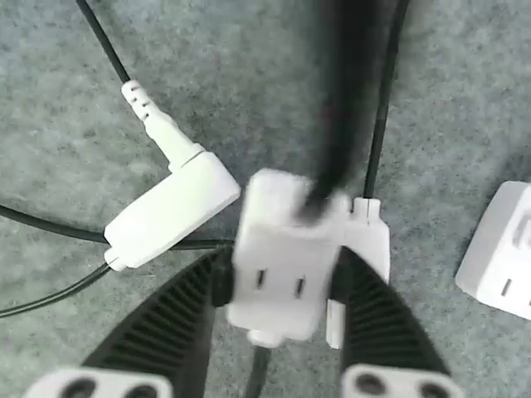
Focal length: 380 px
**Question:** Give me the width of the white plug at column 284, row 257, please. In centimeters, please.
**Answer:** I'd put it at 3.1 centimeters.

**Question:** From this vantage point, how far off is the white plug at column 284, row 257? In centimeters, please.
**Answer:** Depth: 11.7 centimeters.

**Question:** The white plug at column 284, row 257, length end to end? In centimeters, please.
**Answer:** Maybe 5.8 centimeters.

